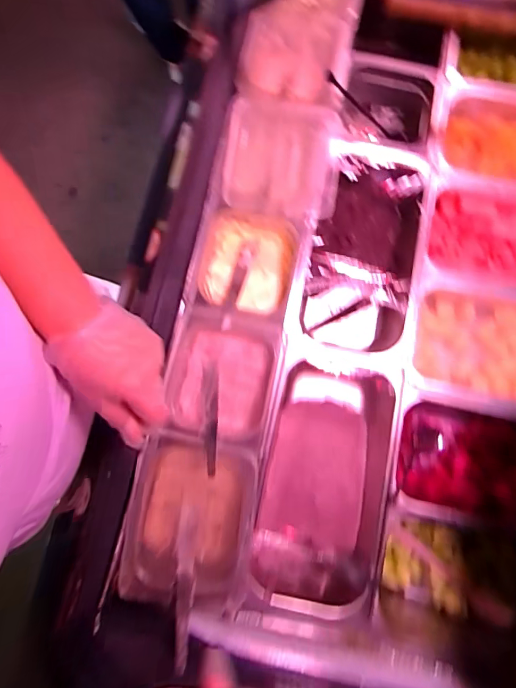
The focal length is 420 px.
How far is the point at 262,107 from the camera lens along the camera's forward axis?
0.61m

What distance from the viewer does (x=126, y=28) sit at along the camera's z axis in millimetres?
1666

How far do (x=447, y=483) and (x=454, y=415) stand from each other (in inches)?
3.96

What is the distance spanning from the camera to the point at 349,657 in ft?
1.84

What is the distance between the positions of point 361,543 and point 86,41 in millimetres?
2144

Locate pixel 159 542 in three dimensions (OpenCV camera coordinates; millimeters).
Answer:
(-134, 266, 635)

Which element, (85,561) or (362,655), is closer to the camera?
(362,655)

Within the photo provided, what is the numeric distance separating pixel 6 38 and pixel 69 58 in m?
0.32

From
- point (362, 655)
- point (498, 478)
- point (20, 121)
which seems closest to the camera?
point (362, 655)

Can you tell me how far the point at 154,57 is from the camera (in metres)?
1.65

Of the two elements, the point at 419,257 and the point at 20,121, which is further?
the point at 20,121

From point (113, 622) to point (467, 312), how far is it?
649 millimetres

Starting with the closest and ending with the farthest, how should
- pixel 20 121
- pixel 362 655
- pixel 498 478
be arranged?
pixel 362 655
pixel 498 478
pixel 20 121

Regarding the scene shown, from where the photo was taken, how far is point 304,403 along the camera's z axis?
69.6 centimetres

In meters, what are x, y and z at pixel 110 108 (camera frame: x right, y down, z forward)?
(-0.627, -1.014, 1.706)

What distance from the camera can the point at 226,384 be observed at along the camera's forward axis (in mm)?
658

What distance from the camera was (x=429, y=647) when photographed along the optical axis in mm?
585

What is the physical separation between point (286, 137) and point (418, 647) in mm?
712

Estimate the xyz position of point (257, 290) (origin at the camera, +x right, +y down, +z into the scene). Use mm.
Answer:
(1, -91, 670)

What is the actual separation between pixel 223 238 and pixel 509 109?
51.5 cm

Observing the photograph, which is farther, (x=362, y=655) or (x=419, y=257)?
(x=419, y=257)

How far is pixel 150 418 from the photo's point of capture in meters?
0.42

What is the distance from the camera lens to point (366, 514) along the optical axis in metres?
0.62
